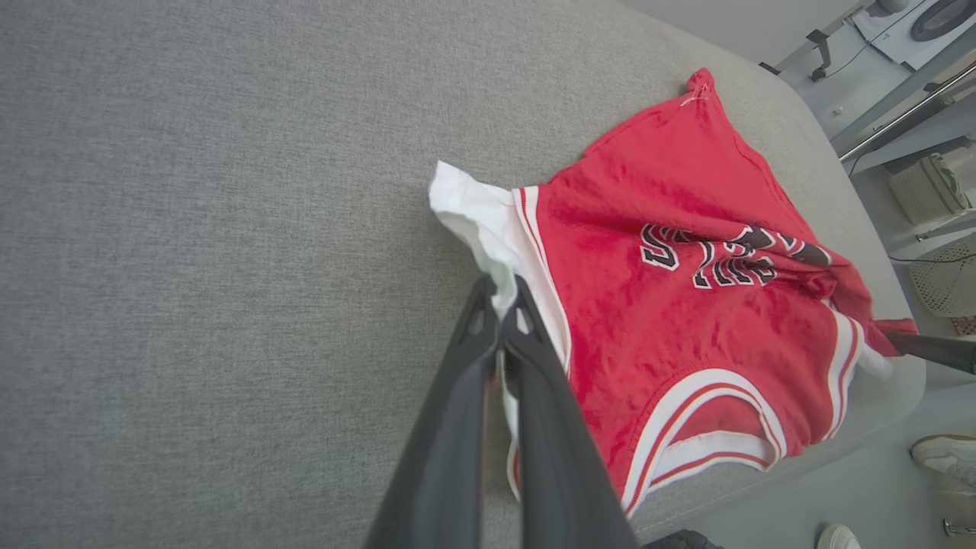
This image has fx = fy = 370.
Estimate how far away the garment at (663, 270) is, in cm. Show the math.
Real size: about 25.0 cm
Endpoints: (587, 150), (782, 456)
Size in pixels = sqrt((782 - 587)^2 + (456 - 150)^2) = 363 px
Distance = focal length * real size / size in pixels = 370 * 25.0 / 363 = 25.5 cm
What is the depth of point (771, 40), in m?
0.67
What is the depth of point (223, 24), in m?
0.19
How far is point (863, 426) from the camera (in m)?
0.32
